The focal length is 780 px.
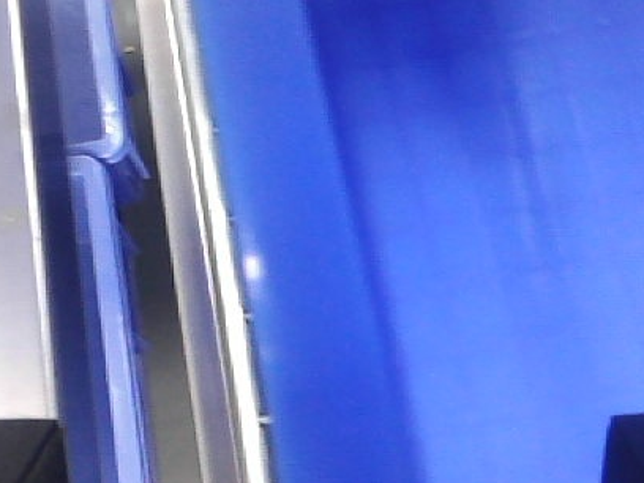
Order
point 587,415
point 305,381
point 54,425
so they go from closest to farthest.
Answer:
point 54,425 → point 305,381 → point 587,415

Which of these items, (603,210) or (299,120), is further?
(603,210)

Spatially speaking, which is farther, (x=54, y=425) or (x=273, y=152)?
(x=273, y=152)

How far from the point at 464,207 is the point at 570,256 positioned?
0.040 m

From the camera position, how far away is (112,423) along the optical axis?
0.851 feet

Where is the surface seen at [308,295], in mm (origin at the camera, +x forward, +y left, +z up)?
(153, 3, -11)

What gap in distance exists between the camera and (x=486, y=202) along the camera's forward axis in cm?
27.3

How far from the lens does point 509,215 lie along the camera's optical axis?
0.891 feet

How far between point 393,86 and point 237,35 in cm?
12.8

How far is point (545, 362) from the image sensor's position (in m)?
0.258

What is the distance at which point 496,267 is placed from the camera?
26.7 cm

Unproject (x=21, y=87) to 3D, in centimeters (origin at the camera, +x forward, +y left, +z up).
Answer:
(25.8, 9.9, 5.1)

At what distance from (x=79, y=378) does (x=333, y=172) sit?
132mm

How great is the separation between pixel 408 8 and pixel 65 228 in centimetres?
15.0

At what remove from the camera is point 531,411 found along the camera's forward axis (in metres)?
0.255

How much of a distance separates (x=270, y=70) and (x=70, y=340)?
127mm

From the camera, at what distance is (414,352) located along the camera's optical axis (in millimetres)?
261

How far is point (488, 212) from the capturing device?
272 millimetres

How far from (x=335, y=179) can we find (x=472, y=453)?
13.1cm

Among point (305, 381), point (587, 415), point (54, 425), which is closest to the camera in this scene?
point (54, 425)

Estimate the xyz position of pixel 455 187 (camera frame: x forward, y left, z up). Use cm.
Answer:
(27.5, -4.7, 1.9)

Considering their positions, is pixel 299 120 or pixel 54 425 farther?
pixel 299 120

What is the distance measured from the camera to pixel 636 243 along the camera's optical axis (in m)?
0.268
